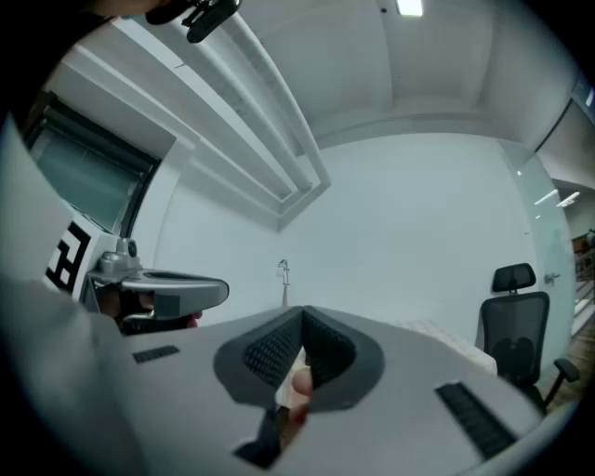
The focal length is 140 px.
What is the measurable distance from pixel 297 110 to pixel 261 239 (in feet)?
3.062

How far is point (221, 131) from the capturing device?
2.396 feet

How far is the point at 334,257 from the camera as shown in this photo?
1031mm

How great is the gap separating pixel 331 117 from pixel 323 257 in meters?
1.893

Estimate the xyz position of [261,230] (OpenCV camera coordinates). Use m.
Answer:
(-0.330, -0.058, 1.138)

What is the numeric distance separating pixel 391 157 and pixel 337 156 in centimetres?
51.0

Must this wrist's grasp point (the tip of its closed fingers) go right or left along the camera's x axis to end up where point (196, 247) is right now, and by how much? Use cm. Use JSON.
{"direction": "left", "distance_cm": 57.0}

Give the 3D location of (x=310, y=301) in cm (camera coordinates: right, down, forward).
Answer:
(7.5, 49.8, 101.9)

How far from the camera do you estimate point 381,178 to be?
1.010 m

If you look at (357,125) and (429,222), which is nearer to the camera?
(429,222)

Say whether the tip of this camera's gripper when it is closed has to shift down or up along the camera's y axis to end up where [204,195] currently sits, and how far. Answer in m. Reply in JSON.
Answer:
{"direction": "up", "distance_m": 0.304}

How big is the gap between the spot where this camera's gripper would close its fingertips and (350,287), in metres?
0.935

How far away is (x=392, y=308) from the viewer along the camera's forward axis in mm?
757

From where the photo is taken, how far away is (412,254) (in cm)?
78.5

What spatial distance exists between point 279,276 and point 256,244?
421 millimetres

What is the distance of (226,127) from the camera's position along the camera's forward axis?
2.347 feet

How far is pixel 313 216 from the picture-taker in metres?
1.204

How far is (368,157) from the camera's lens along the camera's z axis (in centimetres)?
110.7

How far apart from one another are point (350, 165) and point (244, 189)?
0.958 meters

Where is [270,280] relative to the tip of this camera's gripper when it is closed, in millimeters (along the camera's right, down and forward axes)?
(-258, 314, 1034)

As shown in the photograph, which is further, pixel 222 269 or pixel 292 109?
pixel 222 269

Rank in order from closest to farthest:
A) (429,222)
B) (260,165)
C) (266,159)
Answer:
(429,222) → (260,165) → (266,159)

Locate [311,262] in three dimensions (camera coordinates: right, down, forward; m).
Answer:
(0.085, 0.204, 1.100)

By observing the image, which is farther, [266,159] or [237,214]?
[266,159]

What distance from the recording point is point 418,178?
0.864 meters

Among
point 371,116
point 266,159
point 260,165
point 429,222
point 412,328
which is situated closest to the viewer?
point 412,328

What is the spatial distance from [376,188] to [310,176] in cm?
65.0
